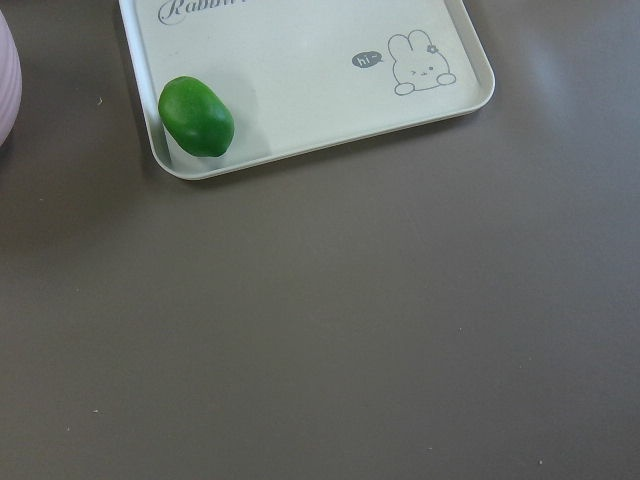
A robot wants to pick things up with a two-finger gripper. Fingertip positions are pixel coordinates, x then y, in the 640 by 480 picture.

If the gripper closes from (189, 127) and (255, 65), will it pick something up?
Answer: No

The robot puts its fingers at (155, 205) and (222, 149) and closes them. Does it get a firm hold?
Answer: No

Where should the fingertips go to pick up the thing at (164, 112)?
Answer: [[165, 152], [231, 101]]

